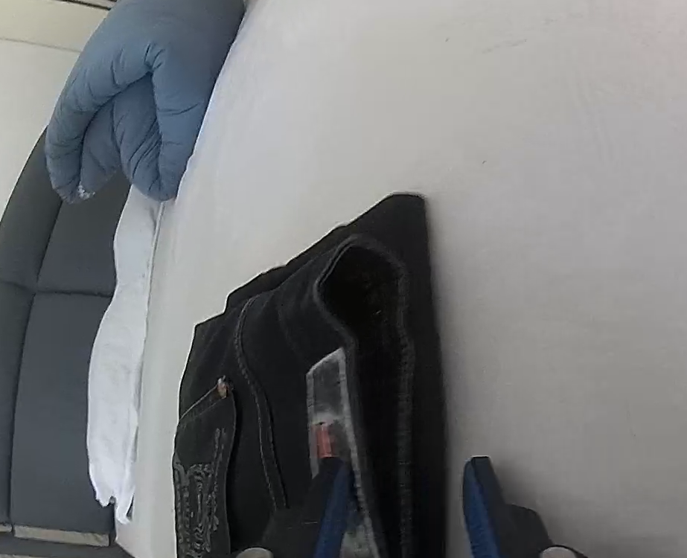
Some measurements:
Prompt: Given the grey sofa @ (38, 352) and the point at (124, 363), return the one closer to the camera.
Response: the point at (124, 363)

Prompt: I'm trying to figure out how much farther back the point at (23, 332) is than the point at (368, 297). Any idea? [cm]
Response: 135 centimeters

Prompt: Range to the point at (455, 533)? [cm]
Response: 13 centimeters

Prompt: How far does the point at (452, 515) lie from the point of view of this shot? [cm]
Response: 13 centimeters

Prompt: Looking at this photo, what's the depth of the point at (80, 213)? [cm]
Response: 178 centimeters

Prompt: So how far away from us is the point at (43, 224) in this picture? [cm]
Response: 172 centimeters

